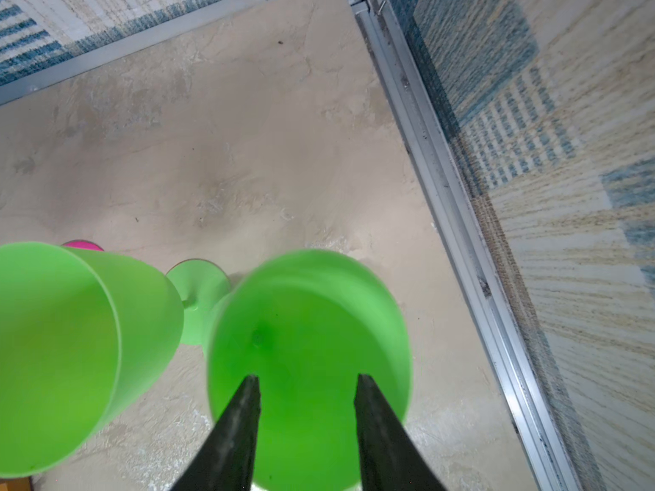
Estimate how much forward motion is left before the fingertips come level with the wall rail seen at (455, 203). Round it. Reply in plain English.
Along the gripper's pointing direction, the wall rail seen at (455, 203) lies ahead of the fingertips by 0.24 m.
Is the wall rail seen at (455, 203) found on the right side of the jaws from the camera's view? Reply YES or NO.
YES
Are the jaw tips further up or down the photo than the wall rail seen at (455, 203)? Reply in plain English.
The jaw tips are further down in the photo.
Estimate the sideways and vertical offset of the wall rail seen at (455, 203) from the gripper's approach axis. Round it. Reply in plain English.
The sideways and vertical offset from the gripper's axis to the wall rail seen at (455, 203) is 0.17 m right and 0.03 m down.
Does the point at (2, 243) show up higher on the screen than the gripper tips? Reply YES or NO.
YES.
